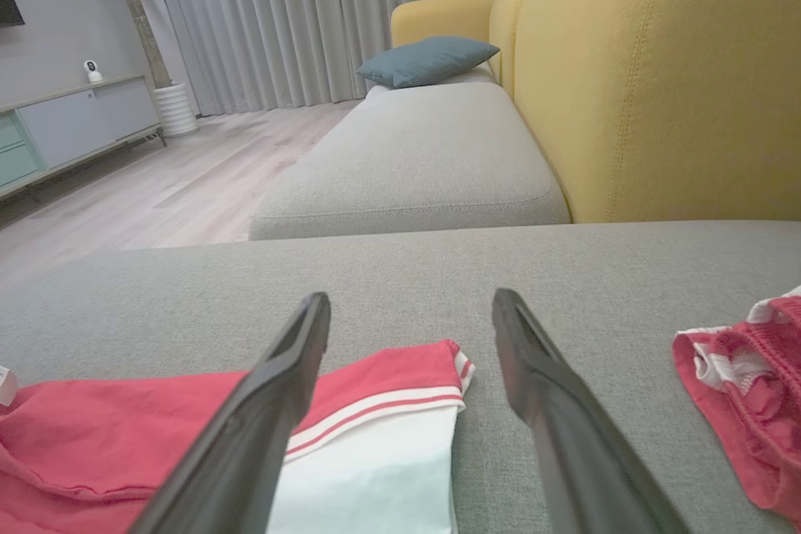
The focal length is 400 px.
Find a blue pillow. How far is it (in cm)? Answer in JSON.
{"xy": [421, 63], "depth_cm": 157.5}
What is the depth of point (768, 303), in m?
0.22
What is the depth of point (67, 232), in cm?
169.1
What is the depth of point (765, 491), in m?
0.19
